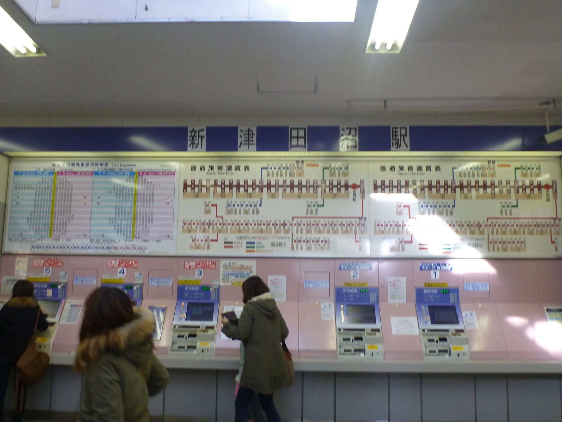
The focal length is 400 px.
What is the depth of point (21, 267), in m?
3.959
